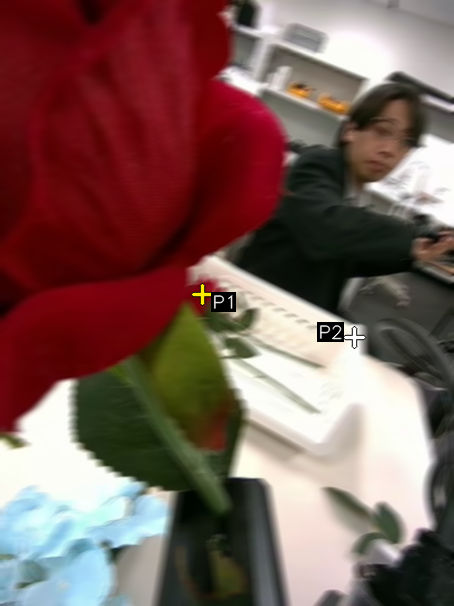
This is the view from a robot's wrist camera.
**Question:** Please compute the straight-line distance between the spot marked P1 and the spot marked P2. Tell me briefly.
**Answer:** ~290 millimeters

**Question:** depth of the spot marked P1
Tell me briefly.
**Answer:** Looks like 653 millimeters.

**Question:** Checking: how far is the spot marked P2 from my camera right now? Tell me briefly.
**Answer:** Roughly 683 millimeters from the viewpoint.

